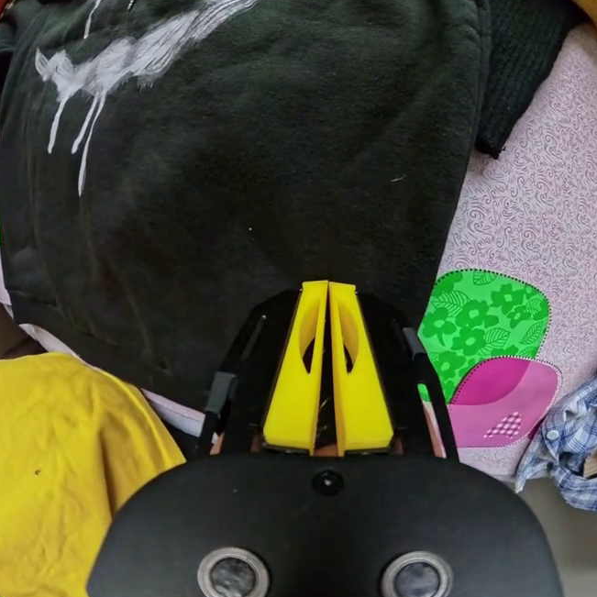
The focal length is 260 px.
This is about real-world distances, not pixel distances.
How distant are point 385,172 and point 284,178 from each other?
66mm

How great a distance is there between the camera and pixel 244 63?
128mm

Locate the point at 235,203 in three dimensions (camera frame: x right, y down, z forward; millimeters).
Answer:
(-46, -66, 170)

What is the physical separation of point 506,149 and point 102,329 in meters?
0.423

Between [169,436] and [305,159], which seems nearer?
[305,159]

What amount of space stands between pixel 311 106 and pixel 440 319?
0.189 metres

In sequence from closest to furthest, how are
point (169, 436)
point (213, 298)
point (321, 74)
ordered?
point (321, 74)
point (213, 298)
point (169, 436)

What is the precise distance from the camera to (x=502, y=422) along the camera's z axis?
218mm

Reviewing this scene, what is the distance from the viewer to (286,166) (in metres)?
0.154

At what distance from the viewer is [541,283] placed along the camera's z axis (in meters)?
0.159

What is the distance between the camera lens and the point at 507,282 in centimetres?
16.8

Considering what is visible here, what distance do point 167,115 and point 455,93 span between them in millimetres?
200

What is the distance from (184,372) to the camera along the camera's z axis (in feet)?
0.801

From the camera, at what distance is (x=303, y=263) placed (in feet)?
0.593

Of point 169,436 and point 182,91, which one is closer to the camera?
point 182,91

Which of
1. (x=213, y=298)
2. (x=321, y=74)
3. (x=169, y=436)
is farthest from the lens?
(x=169, y=436)

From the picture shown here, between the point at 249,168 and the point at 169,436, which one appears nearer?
the point at 249,168

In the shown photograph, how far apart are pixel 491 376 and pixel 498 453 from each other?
15.3 centimetres

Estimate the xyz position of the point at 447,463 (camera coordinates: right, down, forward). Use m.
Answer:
(0.033, 0.038, 0.045)

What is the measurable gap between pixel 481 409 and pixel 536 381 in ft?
0.232

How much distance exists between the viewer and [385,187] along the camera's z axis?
147 mm

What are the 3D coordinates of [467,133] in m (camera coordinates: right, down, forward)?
(0.097, -0.096, 0.109)

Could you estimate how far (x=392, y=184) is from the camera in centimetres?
14.5
